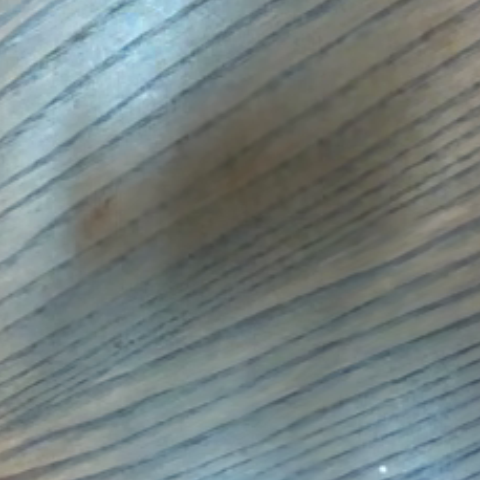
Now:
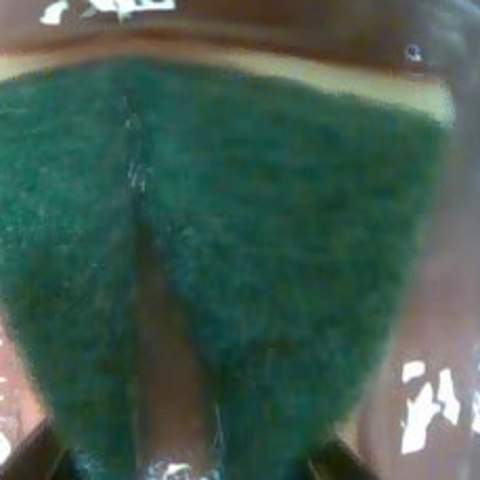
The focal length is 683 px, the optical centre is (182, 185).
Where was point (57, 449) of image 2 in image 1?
on the gripper
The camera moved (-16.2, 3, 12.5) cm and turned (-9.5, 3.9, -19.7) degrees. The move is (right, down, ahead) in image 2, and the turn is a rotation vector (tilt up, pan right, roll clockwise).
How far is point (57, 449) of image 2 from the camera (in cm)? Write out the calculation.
Same point in image 1: it moves with the camera, so can't triangulate
Depth by eye ≈ 7.8 cm
